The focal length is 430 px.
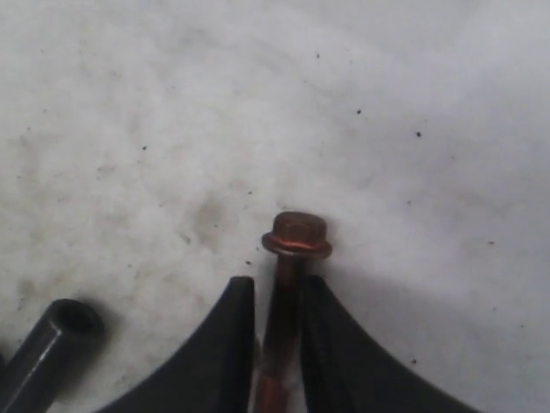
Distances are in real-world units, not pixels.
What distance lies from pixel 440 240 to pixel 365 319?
3.3 centimetres

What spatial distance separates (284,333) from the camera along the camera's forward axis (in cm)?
12.7

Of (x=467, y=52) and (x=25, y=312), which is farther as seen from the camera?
(x=25, y=312)

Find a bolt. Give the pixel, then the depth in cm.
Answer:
(293,251), 11.8 cm

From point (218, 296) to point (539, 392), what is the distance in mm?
100

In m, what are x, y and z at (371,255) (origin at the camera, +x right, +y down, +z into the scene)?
(0.029, 0.015, 0.130)

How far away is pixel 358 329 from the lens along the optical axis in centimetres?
8.9

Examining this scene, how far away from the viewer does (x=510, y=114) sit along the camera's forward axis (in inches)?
4.83

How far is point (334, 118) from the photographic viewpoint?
0.128 metres

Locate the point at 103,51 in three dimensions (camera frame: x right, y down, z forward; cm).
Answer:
(-5.3, -4.8, 13.3)

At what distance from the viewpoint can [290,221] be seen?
121mm

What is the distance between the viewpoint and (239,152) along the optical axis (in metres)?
0.131

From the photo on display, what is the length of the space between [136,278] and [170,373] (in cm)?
7.1

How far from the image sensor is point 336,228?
0.428 feet

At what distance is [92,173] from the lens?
13.6 cm

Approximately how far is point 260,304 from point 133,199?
2.04 inches
